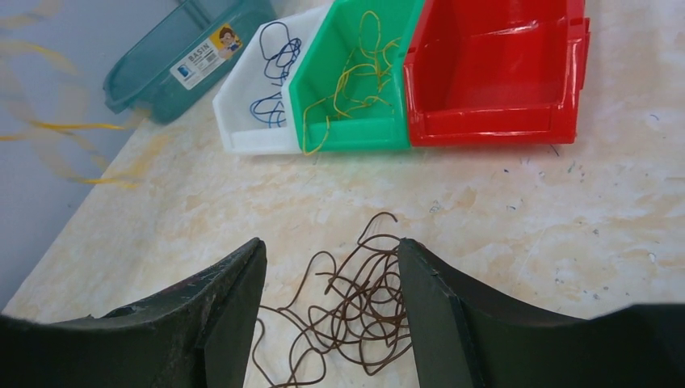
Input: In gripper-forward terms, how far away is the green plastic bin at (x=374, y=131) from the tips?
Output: 167 mm
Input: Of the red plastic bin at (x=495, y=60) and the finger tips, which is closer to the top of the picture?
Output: the red plastic bin at (x=495, y=60)
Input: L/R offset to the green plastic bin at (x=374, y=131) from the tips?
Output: 33 mm to the right
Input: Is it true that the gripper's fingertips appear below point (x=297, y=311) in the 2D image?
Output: no
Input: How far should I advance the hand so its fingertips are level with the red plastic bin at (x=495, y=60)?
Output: 244 mm
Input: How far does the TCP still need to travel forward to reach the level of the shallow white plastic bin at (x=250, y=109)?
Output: 293 mm
